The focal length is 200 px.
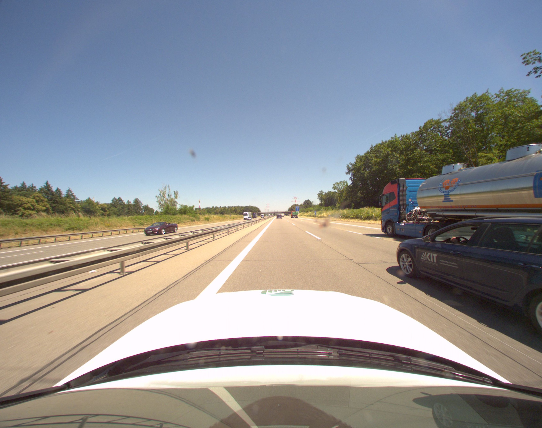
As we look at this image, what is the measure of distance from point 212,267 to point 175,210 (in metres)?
58.0

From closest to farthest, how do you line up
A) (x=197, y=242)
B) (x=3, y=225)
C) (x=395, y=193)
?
(x=197, y=242) → (x=395, y=193) → (x=3, y=225)

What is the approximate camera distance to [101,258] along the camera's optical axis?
447 centimetres

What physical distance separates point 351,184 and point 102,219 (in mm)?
66010

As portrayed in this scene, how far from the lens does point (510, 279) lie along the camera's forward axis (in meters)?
2.71

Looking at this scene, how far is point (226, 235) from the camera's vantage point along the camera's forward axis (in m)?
15.6

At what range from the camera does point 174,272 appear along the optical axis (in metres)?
5.51

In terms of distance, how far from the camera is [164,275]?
5.29m

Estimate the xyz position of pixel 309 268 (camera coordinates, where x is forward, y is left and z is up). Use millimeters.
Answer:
(5710, -986, -1543)

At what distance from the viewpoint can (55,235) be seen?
20.1 m

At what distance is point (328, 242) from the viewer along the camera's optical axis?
1083 cm

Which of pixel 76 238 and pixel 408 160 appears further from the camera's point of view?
pixel 408 160

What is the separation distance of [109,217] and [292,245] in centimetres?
3953

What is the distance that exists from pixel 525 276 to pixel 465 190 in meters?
7.33

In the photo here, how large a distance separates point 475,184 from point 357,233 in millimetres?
8382

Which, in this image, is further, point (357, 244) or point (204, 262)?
point (357, 244)

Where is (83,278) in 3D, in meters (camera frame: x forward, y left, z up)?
(5.27, 4.97, -1.69)

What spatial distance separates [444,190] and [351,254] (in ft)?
18.4

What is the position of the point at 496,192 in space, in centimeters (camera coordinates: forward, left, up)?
(690, -756, 68)

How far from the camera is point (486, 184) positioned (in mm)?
7219

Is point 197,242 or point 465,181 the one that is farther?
point 197,242

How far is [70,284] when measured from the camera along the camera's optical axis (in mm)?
4805

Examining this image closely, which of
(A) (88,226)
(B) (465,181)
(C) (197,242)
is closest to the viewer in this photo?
(B) (465,181)
